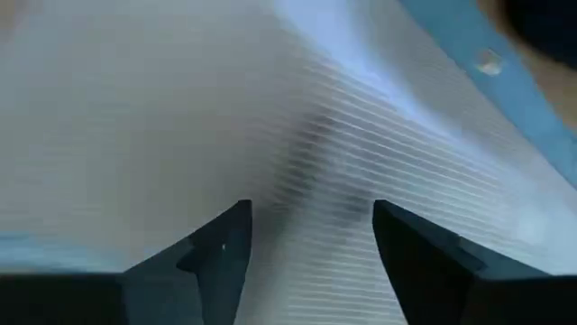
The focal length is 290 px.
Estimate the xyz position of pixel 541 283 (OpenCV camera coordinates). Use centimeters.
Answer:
(3.9, 1.8, 4.4)

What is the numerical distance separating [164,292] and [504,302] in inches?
2.25

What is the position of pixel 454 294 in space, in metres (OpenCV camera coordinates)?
(0.036, 0.028, 0.063)

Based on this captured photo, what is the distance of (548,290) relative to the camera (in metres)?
0.043

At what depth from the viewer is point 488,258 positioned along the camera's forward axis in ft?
0.210

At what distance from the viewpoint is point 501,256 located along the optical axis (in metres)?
0.065

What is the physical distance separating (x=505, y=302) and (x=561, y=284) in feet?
0.039

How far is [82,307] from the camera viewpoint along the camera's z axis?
3.5cm

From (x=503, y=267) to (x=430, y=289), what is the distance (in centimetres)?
1.8

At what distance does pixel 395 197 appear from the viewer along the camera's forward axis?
152 millimetres

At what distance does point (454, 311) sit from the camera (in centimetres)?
6.3

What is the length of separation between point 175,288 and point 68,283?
0.017 m

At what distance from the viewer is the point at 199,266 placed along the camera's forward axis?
6.0cm

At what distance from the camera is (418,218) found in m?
0.087

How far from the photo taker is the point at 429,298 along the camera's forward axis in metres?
0.072

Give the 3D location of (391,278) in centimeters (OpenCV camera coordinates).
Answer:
(3.3, 3.6, 9.2)
